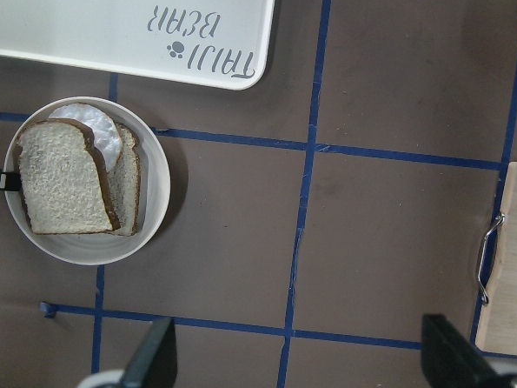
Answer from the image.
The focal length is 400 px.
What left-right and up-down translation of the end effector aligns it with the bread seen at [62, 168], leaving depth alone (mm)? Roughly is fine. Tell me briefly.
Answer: Approximately 243 mm left and 37 mm up.
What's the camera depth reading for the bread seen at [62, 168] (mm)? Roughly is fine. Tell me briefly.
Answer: Estimated at 457 mm.
